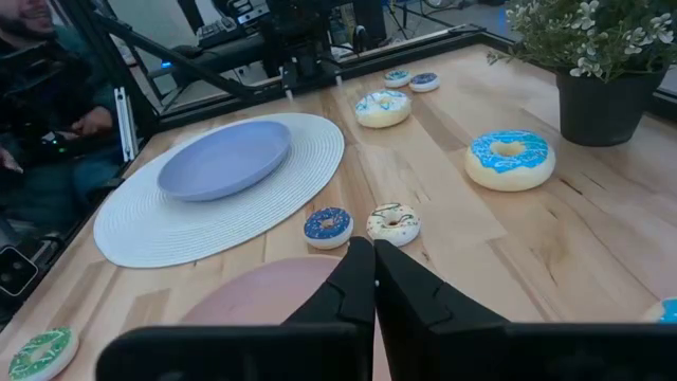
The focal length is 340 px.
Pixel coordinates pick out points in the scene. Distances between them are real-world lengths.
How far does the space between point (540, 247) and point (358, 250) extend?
23.2 centimetres

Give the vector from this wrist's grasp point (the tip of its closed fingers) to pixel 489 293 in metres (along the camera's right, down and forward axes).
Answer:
(0.098, 0.055, 0.139)

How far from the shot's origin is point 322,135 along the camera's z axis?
0.517 meters

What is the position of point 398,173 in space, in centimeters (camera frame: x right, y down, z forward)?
(6.8, -2.2, 39.8)

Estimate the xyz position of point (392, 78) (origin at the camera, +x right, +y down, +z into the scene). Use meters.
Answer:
(0.096, -0.204, 0.619)

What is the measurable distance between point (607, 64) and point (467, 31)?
1.778ft

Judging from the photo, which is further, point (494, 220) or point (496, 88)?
point (496, 88)

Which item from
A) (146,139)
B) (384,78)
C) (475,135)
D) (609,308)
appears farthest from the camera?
(146,139)

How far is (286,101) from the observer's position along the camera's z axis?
697 mm

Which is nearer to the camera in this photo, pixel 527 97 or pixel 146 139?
pixel 527 97

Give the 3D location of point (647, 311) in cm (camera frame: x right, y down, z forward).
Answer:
(19.0, 7.4, 21.1)

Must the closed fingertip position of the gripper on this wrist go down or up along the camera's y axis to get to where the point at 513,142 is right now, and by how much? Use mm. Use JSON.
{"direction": "up", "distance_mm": 69}

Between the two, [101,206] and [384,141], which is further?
[101,206]

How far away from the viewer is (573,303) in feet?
0.745

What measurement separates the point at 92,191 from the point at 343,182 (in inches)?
16.51

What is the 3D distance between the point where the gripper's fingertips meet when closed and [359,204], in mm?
260

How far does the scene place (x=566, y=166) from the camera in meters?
0.340

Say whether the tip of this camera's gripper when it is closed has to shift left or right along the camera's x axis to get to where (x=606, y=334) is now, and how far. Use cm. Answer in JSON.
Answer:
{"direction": "right", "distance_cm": 1.7}

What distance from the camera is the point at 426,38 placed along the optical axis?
75.5cm

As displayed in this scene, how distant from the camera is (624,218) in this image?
0.273 meters

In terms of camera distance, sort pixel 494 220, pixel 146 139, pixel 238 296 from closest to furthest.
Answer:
1. pixel 238 296
2. pixel 494 220
3. pixel 146 139

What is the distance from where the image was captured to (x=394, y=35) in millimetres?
3415

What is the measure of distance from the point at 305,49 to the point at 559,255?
0.586m

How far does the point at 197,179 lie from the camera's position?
0.488 meters

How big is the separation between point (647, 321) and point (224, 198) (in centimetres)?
41.1

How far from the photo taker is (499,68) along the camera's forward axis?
578 mm

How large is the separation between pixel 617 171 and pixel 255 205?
370mm
